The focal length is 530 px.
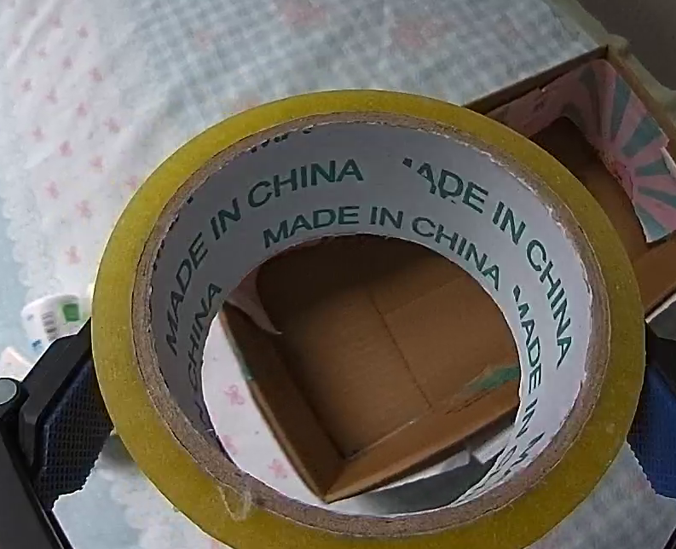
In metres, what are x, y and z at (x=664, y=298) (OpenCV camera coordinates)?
(0.201, 0.027, 0.285)

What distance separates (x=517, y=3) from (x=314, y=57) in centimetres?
21.2

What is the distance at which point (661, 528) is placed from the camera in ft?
1.071

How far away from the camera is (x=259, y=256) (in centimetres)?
12.7

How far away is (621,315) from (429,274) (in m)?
0.299

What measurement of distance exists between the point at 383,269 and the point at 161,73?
259mm

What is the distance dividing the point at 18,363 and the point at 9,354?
11mm

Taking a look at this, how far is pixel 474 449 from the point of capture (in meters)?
0.277

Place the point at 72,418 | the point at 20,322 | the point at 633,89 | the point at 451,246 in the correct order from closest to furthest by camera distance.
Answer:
the point at 72,418 → the point at 451,246 → the point at 633,89 → the point at 20,322

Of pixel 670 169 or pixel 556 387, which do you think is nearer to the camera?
pixel 556 387

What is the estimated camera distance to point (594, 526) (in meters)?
0.332

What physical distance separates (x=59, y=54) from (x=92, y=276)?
0.227 metres

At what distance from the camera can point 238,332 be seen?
288 mm

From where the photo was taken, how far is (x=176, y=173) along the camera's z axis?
99 mm

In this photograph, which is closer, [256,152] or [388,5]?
[256,152]

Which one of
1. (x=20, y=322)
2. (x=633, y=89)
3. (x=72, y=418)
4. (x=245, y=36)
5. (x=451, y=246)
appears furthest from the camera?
(x=245, y=36)

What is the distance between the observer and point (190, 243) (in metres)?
0.102

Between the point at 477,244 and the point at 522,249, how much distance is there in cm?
1.4

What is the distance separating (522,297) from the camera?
0.114 metres

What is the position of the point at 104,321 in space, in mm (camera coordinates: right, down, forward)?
(-40, 10, 85)

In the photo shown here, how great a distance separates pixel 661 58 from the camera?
56.3 cm

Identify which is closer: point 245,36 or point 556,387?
point 556,387

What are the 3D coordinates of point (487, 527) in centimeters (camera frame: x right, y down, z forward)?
(2.1, 3.9, 7.1)
